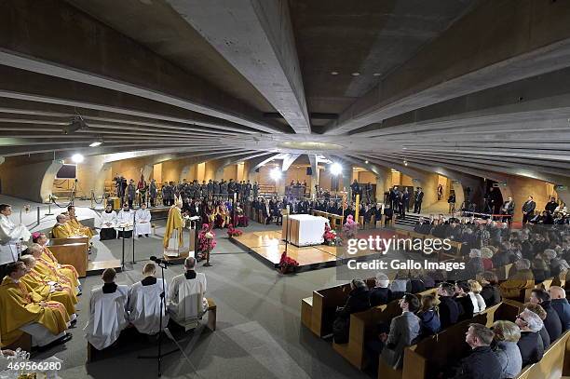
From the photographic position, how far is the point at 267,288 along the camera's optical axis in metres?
7.55

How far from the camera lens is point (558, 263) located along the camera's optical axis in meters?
6.79

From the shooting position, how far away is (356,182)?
20969mm

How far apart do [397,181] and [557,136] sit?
20.7 m

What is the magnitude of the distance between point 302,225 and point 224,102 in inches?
233

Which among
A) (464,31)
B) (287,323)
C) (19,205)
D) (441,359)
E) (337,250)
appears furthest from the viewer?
(19,205)

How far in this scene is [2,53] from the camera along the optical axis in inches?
102

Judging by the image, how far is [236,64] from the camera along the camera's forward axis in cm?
331

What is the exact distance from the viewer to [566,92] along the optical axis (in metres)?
3.79

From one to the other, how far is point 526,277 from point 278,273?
5.51 m

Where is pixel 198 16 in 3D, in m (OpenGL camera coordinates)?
(-0.60, 1.22, -2.23)

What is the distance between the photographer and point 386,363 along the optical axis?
408 cm

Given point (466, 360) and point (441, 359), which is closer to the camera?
point (466, 360)

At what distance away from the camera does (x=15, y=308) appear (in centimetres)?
438

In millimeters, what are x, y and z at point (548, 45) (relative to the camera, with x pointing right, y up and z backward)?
(1905, 1045, -2305)

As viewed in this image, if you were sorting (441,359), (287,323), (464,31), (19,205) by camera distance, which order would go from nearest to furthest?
(464,31), (441,359), (287,323), (19,205)

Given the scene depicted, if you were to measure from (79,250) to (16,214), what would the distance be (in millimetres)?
6213

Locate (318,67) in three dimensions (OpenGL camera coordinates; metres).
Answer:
(0.48, 1.78, -4.64)

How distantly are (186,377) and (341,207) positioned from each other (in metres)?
12.5

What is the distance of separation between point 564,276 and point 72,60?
944 centimetres

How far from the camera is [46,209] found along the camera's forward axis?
43.2ft

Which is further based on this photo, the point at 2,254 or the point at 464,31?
the point at 2,254
